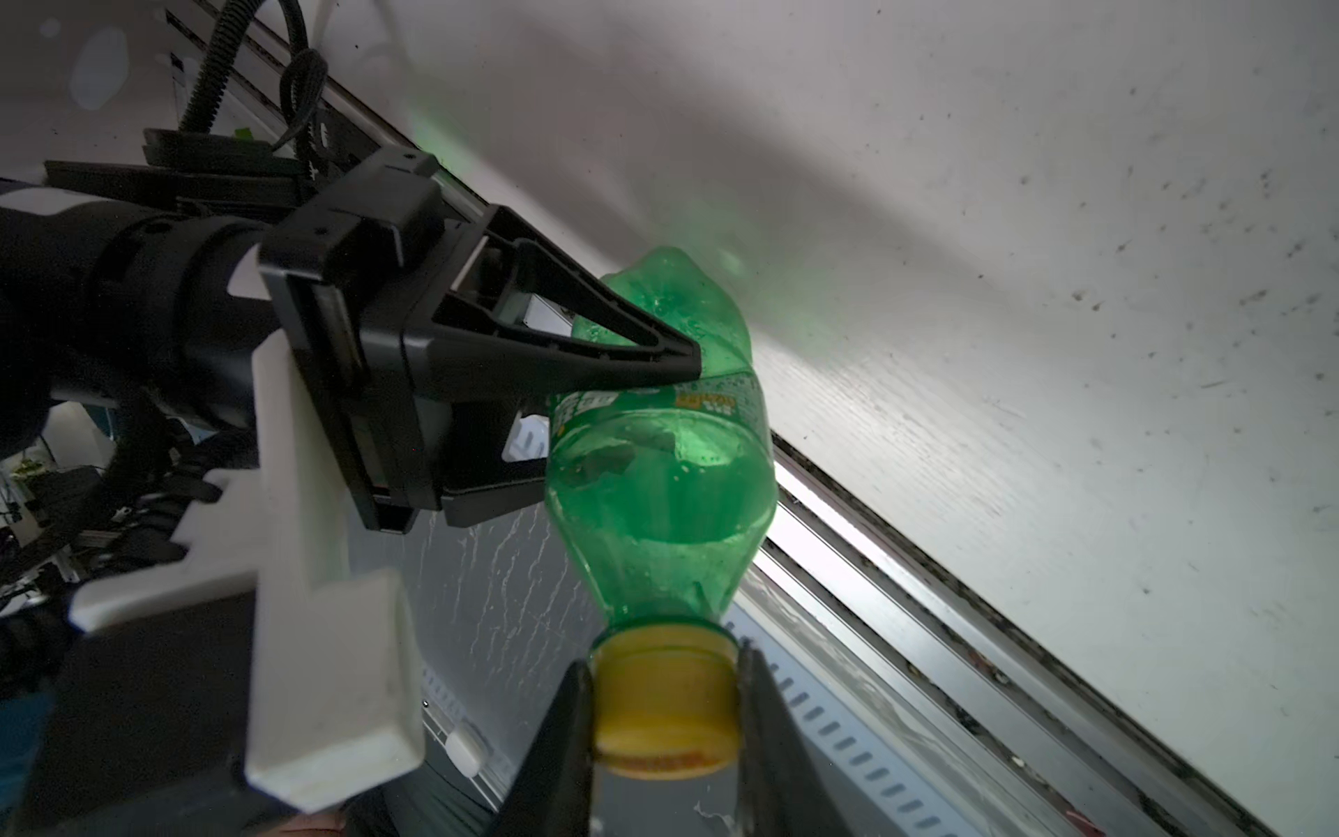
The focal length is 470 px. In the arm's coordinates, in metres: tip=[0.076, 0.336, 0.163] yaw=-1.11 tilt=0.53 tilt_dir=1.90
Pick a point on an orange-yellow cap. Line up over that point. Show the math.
Orange-yellow cap: at (663, 718)
Where the gripper would land: (668, 680)
Error right in the image ≈ 0.005 m
Error up in the image ≈ 0.005 m (as if seen from straight overhead; perspective puts the point's pixel below the landing spot)
Image right, in the arm's axes = (cos(yaw), sin(yaw)) = (cos(-1.11), sin(-1.11)) = (0.445, -0.896)
Image up, in the arm's axes = (-sin(yaw), cos(yaw)) = (0.896, 0.445)
Move = error right × image right + error up × image up = 0.005 × (0.445, -0.896) + 0.005 × (0.896, 0.445) = (0.007, -0.002) m
Goal = tip + move = (0.076, 0.336) + (0.007, -0.002) = (0.083, 0.334) m
Distance to move = √(0.007² + (-0.002)²) = 0.007 m
Lined up already (within 0.02 m)? 0.007 < 0.02, so yes
